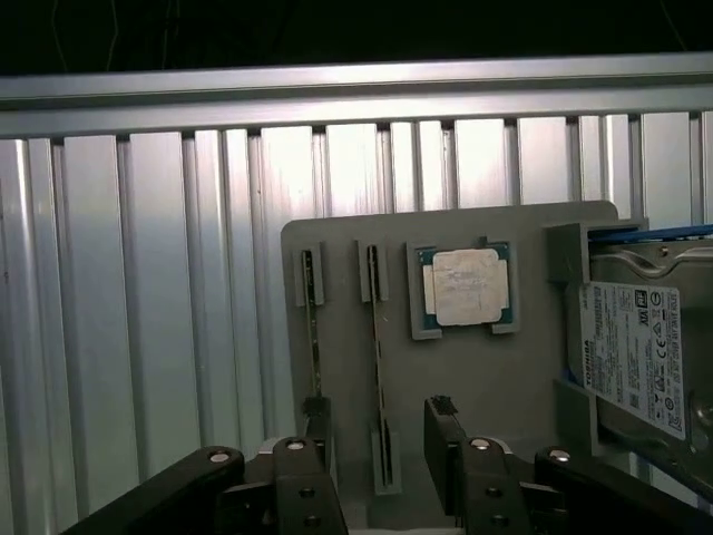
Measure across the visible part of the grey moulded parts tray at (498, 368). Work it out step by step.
Actual span ≈ 16.6 cm
Opposite edges: (293, 378), (565, 360)
Span in the image = √((565 - 293)² + (378 - 360)²) = 273 px
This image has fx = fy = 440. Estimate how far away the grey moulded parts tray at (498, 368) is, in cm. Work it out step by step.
Depth = focal length · actual span / span in the image = 440 · 16.6 / 273 = 26.8 cm
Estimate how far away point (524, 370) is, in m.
0.267
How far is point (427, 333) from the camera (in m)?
0.255
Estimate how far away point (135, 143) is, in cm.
26.4
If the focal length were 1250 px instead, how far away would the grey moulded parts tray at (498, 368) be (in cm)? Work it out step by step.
Depth = focal length · actual span / span in the image = 1250 · 16.6 / 273 = 76.0 cm
